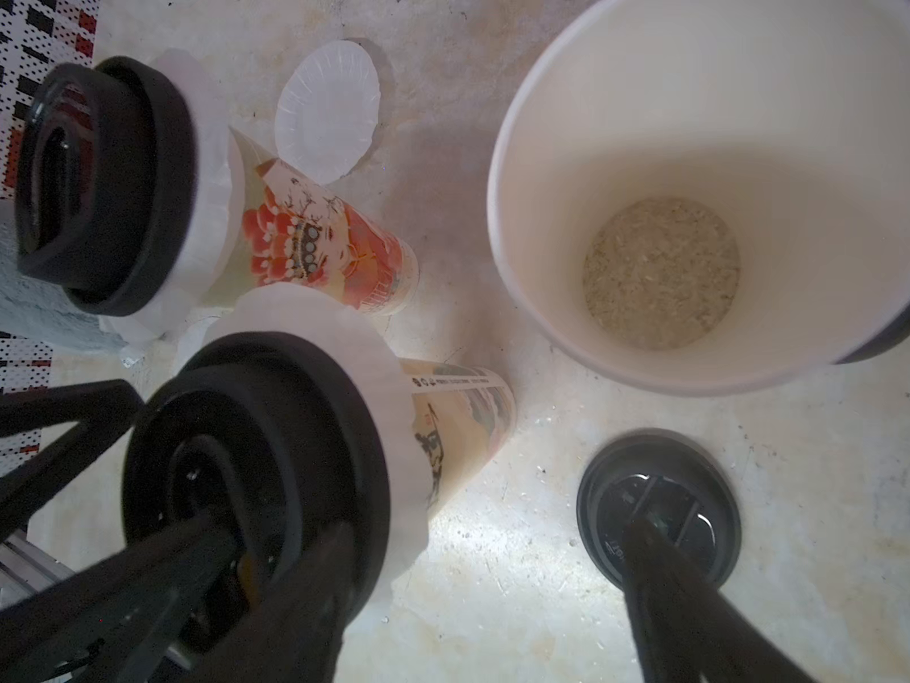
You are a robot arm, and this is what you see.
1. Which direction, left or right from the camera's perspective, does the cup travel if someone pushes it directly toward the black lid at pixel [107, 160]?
left
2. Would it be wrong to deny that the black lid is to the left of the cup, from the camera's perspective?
yes
